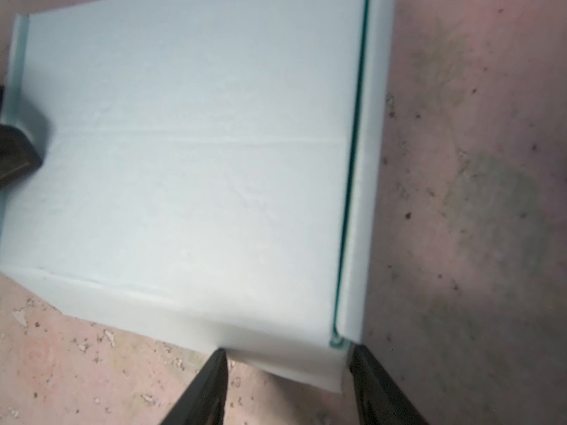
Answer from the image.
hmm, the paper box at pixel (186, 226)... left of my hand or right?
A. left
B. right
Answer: A. left
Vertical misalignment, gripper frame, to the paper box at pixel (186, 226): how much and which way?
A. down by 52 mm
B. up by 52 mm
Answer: B. up by 52 mm
